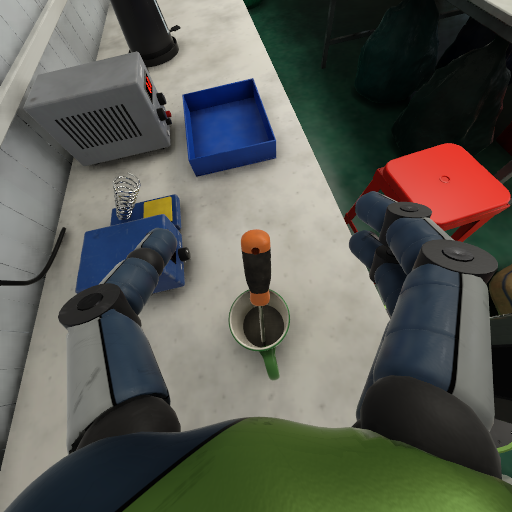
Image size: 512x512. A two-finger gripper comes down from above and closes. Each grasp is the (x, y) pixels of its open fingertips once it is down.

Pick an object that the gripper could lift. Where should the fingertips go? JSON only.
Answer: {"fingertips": [[241, 282], [269, 228]]}

